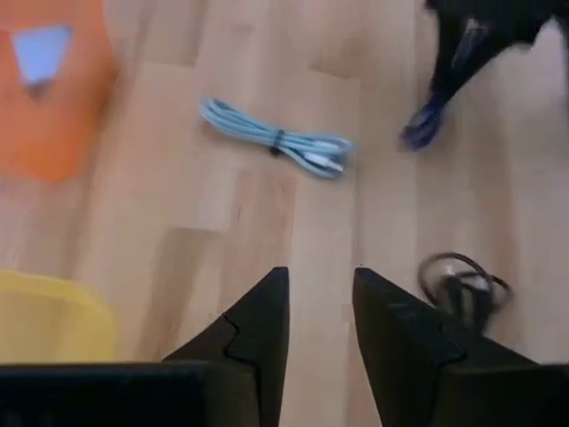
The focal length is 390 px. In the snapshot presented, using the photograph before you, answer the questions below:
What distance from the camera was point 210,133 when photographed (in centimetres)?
28.9

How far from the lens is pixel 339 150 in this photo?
282mm

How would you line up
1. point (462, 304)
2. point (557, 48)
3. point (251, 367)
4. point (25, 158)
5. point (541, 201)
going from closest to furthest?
point (251, 367), point (25, 158), point (462, 304), point (541, 201), point (557, 48)

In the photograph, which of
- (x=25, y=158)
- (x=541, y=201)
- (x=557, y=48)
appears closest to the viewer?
(x=25, y=158)

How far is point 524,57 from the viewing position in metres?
0.342

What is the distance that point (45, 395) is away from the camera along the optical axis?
0.113 feet

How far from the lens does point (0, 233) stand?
0.252 m

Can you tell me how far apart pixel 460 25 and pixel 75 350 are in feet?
1.091

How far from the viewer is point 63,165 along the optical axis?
251 millimetres

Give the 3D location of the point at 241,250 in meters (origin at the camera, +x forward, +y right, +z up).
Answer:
(0.266, -0.030, -0.026)

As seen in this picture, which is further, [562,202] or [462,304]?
[562,202]

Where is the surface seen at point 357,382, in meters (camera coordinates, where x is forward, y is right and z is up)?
(0.250, 0.048, -0.111)

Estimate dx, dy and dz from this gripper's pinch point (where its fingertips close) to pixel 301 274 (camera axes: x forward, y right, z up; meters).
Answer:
(0.157, 0.001, -0.022)

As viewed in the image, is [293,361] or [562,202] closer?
[293,361]

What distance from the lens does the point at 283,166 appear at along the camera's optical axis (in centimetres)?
28.8

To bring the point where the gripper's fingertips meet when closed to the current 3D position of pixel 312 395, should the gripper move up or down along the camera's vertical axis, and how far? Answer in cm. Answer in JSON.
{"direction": "down", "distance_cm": 9.7}

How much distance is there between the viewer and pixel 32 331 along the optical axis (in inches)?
9.33

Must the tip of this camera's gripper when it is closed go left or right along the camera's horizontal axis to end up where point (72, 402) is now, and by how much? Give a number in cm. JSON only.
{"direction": "left", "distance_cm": 3.0}

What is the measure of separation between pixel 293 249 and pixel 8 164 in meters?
0.192

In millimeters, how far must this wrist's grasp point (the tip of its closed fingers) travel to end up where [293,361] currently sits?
160

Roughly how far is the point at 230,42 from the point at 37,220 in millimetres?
197

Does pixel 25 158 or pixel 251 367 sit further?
pixel 25 158

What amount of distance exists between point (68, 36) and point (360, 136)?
22.2 cm

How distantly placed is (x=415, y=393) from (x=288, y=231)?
210mm

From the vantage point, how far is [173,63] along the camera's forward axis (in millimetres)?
302

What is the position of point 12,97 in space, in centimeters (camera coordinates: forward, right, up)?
(27.9, -19.8, 8.4)

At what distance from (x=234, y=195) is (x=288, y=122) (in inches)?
2.85
